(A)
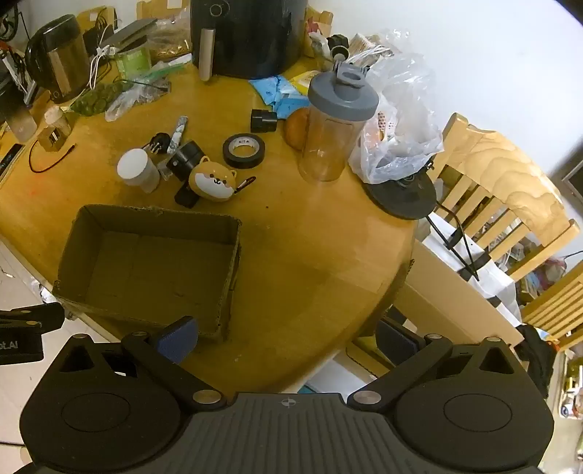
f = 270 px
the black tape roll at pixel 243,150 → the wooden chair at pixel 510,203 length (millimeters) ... 567
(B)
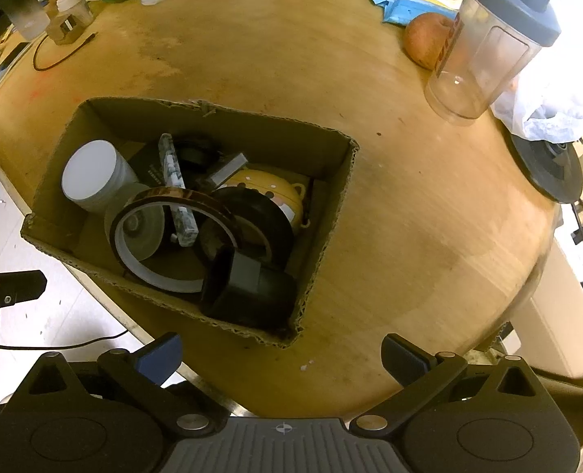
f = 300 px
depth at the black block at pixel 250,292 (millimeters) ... 167
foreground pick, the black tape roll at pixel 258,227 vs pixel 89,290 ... black tape roll at pixel 258,227
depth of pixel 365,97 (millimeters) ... 293
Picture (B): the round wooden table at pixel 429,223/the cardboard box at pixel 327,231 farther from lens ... round wooden table
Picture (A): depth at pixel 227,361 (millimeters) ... 312
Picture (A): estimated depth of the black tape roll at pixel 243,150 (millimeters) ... 453
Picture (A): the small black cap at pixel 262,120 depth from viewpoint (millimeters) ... 447
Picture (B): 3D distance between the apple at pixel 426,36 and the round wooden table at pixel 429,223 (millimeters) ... 220
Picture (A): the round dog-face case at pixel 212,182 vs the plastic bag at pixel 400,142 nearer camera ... round dog-face case
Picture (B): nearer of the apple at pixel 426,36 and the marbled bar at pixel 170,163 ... marbled bar
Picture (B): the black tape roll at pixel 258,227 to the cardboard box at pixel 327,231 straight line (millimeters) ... 44
